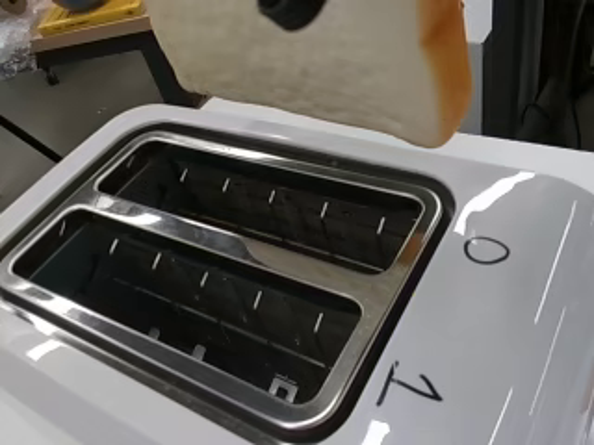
The point at (4, 43) is how far from the camera?
1) 832.7 centimeters
2) 219.6 centimeters
3) 427.6 centimeters
4) 112.8 centimeters
=> 4
Can you estimate how far the point at (90, 78) is from the point at (129, 39)?
1) 186.8 centimeters
2) 104.8 centimeters
=> 2
Compare the point at (90, 78) with the point at (99, 26): which one is closer to the camera?
1) the point at (90, 78)
2) the point at (99, 26)
=> 2
From the camera, how far is the point at (84, 52)?
1) 212.7 centimeters
2) 53.4 centimeters
3) 106.6 centimeters
4) 424.6 centimeters
=> 3
Depth-wise, which is further back, the point at (84, 95) or the point at (129, 39)?
1) the point at (84, 95)
2) the point at (129, 39)
=> 1
How far off is the point at (132, 41) from whoever took this picture?
1) 345.9 centimeters
2) 100.0 centimeters
3) 186.0 centimeters
=> 2
